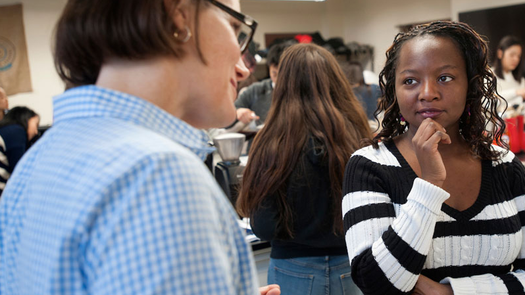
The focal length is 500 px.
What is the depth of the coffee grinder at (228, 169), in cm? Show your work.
Endpoints: (232, 133), (232, 204)
Physical size ≈ 38.4 cm
Size in pixels = 204 − 133 = 71 px
Distance from the camera = focal length × physical size / size in pixels = 500 × 38.4 / 71 = 270.4 cm
